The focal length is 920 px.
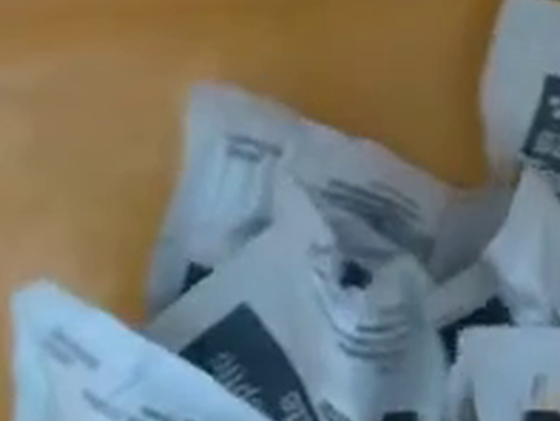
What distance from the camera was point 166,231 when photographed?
0.402ft

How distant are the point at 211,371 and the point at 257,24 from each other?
0.05m

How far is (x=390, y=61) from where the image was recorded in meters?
0.13

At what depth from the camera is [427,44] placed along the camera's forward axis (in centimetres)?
12.8

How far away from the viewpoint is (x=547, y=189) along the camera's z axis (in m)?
0.12

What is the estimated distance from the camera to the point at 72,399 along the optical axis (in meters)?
0.11

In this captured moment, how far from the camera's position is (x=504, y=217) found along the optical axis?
0.12m

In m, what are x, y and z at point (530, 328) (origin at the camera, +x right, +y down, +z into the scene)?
(0.032, 0.015, 0.114)

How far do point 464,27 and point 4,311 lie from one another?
83mm

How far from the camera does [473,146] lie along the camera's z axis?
0.444ft

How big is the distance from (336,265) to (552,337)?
3.0 cm

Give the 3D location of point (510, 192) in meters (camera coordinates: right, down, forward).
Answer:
(0.031, -0.002, 0.121)

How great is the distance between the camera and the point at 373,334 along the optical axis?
10.7cm

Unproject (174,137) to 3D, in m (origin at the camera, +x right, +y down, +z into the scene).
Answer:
(-0.015, -0.010, 0.140)

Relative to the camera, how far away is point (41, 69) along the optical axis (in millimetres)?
139

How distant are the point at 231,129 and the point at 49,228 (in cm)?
4.2
